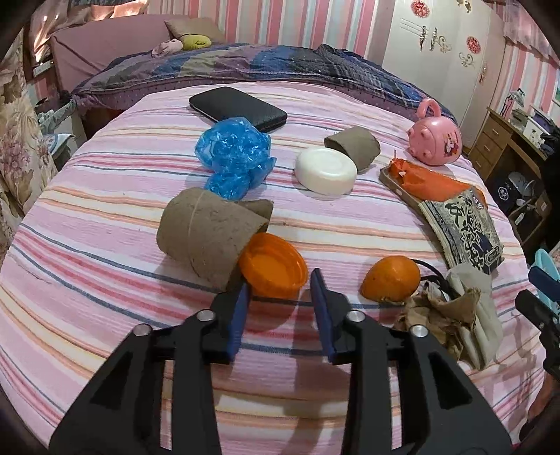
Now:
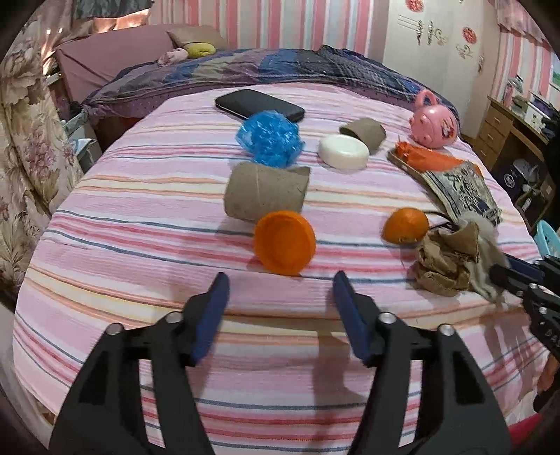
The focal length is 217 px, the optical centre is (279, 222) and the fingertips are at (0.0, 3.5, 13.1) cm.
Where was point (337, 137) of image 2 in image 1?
[320, 150]
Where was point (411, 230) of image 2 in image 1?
[396, 289]
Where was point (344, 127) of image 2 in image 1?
[330, 137]
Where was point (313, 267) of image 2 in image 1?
[267, 335]
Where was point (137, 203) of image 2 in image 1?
[86, 227]
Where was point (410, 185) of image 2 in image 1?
[403, 216]
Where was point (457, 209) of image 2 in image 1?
[457, 251]
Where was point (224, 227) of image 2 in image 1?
[165, 272]
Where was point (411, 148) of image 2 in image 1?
[409, 167]
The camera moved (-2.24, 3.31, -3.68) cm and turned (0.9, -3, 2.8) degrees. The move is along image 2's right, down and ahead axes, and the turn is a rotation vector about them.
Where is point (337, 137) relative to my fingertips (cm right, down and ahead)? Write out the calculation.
Match in image 1: (320, 150)
Lens distortion: too large to triangulate
Estimated depth: about 24.0 cm
Right of the camera: about 7.0 cm
Down from the camera: about -10.3 cm
Offset = (right, down, depth) - fingertips = (7.0, -10.3, 24.0) - (0.0, 3.5, 13.1) = (7.0, -13.8, 10.9) cm
Would the fingertips close on that exact spot? no
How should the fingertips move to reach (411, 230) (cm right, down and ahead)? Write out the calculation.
Match in image 1: (396, 289)
Lens distortion: too large to triangulate
Estimated depth: about 14.6 cm
Right of the camera: about 10.2 cm
Down from the camera: about 0.6 cm
Offset = (right, down, depth) - fingertips = (10.2, 0.6, 14.6) - (0.0, 3.5, 13.1) = (10.2, -2.9, 1.5) cm
Would the fingertips close on that exact spot? no
